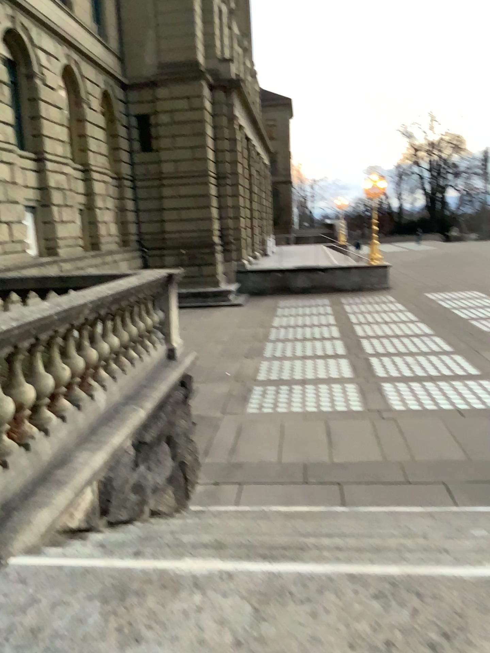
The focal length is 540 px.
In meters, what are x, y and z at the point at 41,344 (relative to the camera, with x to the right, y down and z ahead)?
(-1.38, 0.17, 3.67)

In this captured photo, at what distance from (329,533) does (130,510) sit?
5.57 feet

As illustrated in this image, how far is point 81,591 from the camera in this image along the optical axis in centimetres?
238

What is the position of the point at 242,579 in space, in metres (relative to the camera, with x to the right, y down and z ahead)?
(-0.01, 1.15, 2.40)

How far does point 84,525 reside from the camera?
3.71 m

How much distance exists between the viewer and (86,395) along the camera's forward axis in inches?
173

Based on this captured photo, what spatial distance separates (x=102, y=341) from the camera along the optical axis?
15.7 ft

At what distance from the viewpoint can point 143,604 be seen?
2289mm

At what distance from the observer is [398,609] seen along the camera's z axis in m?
2.17

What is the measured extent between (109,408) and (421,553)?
2687 millimetres

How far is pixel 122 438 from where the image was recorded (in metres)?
4.43

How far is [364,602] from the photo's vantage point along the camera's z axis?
2.22 meters

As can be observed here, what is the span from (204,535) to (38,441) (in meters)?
1.31

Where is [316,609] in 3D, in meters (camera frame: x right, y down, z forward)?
(0.29, 1.17, 2.18)

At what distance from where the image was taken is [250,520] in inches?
168
